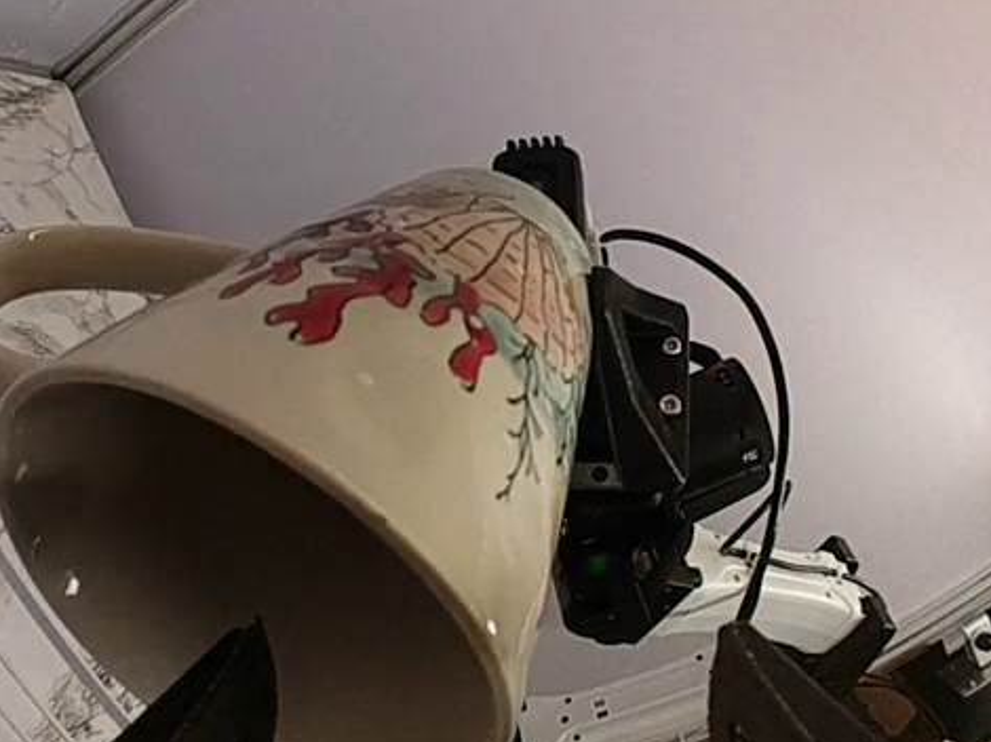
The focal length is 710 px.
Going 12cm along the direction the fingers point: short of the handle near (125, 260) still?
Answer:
Nope
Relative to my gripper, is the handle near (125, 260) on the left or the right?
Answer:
Left
